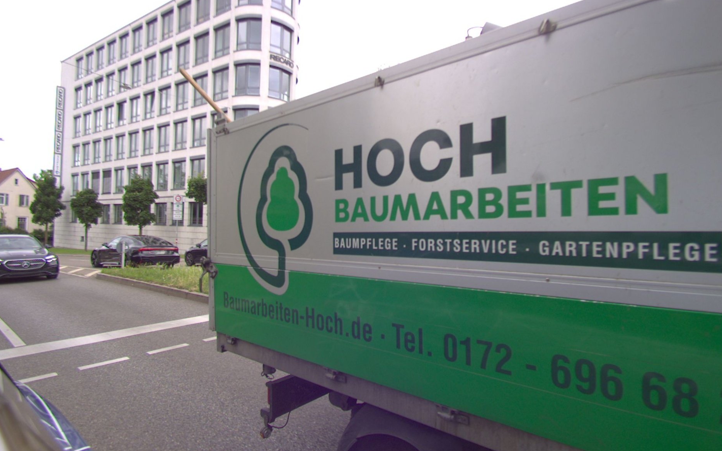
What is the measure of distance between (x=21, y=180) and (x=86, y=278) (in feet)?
217

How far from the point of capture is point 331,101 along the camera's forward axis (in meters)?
1.56

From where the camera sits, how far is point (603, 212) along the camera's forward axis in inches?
42.2

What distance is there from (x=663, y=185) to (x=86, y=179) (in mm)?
55487

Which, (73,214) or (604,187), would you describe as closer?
(604,187)

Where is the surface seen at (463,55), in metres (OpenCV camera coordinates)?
(0.32, -0.51, 1.18)

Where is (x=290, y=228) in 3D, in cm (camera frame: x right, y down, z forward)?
(-39, 1, 211)

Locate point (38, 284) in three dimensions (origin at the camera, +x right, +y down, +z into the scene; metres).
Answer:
(-9.46, 1.67, 11.21)

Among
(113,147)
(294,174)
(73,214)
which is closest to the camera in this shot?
(294,174)

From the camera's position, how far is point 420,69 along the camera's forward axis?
1.37 meters

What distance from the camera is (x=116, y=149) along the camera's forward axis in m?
40.4

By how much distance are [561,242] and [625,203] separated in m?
0.20

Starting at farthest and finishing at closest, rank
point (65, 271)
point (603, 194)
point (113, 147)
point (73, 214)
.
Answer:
point (73, 214)
point (113, 147)
point (65, 271)
point (603, 194)

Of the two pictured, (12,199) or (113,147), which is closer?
(113,147)

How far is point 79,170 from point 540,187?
5578cm

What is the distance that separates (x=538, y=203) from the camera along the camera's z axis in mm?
1167

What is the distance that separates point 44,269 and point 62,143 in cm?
4512

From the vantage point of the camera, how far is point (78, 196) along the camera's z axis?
44.8m

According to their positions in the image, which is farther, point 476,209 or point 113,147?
point 113,147

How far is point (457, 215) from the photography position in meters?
1.27

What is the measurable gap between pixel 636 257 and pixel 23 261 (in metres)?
16.6

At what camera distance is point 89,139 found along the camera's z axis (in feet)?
144

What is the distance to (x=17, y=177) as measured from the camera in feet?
198
